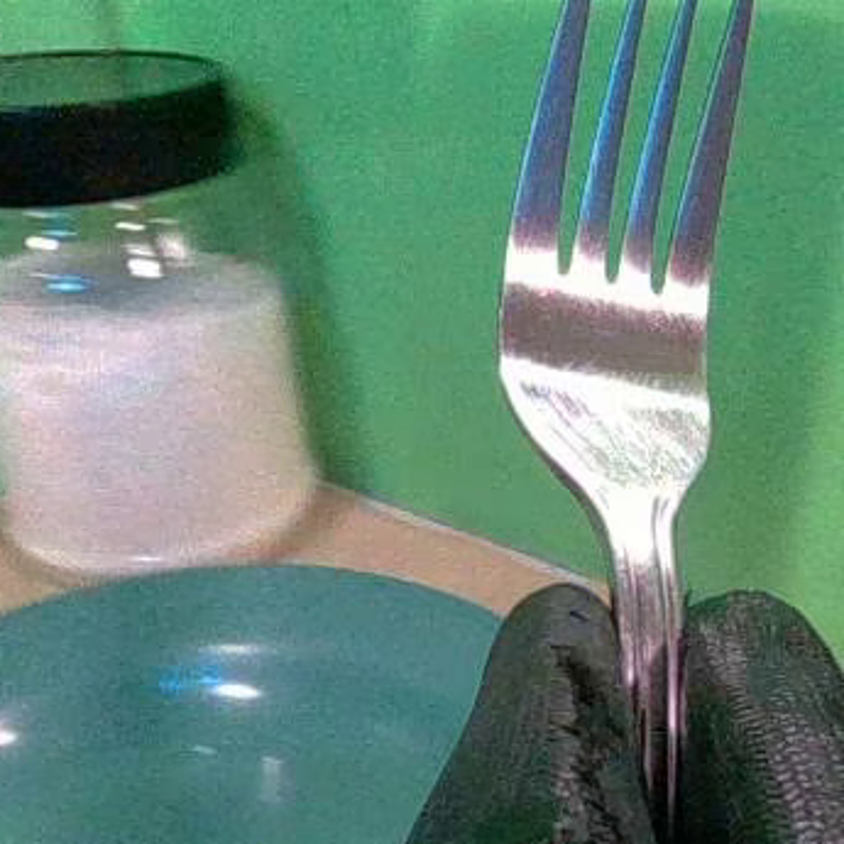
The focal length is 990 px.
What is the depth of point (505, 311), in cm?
11.8
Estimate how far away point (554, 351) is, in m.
0.118
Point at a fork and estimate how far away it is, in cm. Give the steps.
Location: (600, 333)
Opposite edges: (509, 400), (707, 419)
Size in the image = √((707 - 509)² + (419 - 400)²) = 199 px
Physical size ≈ 2.3 cm
Distance from the camera = focal length · physical size / size in the image = 990 · 2.3 / 199 = 11.4 cm
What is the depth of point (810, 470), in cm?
31.4
